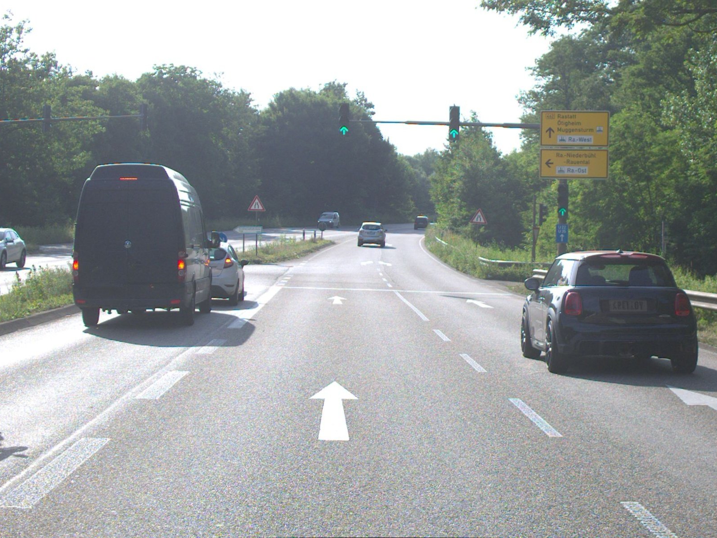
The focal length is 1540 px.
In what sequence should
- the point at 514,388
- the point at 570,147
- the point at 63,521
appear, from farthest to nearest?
the point at 570,147 > the point at 514,388 > the point at 63,521

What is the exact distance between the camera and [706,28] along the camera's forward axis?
31048mm

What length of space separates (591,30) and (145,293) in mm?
10295

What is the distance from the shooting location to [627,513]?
8.76 metres

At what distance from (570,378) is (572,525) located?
9.10 meters

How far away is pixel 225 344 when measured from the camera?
74.3 feet

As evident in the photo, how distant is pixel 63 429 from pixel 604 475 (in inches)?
177

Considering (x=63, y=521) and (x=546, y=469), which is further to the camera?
(x=546, y=469)

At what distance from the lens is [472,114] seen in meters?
51.5

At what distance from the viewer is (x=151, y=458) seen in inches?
425

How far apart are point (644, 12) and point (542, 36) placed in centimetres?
285

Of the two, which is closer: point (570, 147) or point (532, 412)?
point (532, 412)

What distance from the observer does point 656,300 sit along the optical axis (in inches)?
661

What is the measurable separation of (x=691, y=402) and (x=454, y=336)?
10.2 meters

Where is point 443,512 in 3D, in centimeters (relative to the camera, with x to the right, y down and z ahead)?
(49, 139, 887)

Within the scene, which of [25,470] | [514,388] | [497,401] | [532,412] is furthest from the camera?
[514,388]

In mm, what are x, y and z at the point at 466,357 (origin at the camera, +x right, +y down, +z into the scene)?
(1445, 1172, 20469)

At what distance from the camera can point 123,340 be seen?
23466 millimetres

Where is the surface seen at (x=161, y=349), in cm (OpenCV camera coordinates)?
(-277, 111, 2153)

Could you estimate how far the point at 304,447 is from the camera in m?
11.5

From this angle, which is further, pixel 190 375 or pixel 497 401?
pixel 190 375

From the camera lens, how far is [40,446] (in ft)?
37.7

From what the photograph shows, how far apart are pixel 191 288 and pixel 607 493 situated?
17.2 m
